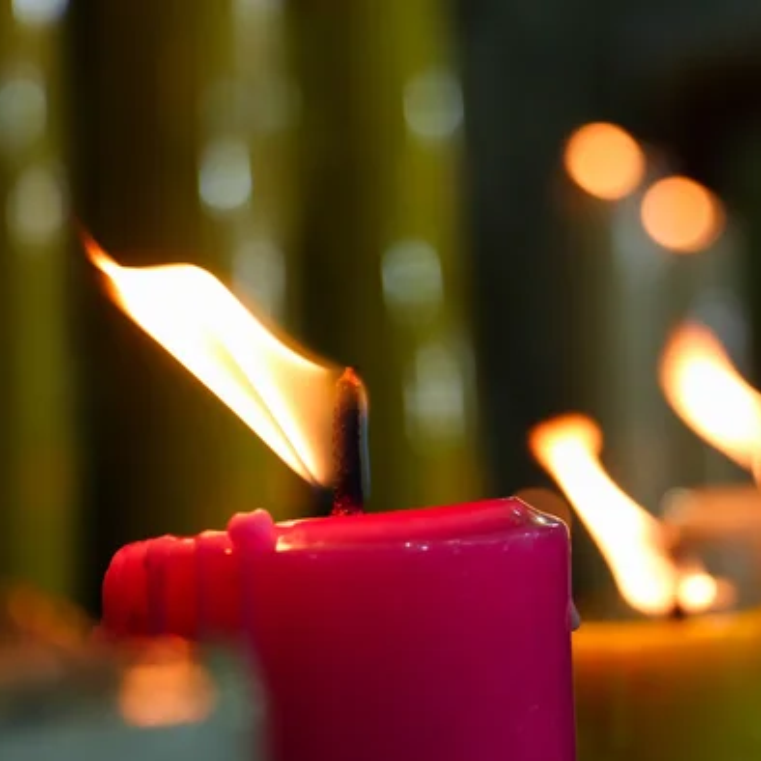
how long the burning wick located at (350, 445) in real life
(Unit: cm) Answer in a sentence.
The longest visible dimension of the burning wick located at (350, 445) is 1.6cm.

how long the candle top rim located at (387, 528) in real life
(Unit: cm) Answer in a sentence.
The longest visible dimension of the candle top rim located at (387, 528) is 4.5cm.

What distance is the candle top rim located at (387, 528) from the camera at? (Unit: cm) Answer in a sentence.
The camera depth at the candle top rim located at (387, 528) is 21.9cm.

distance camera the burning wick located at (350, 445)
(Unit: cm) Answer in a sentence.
Relative to the camera, the burning wick located at (350, 445) sits at a depth of 23.3cm.

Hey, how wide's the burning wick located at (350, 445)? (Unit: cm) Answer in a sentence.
The span of the burning wick located at (350, 445) from edge to edge is 0.3cm.

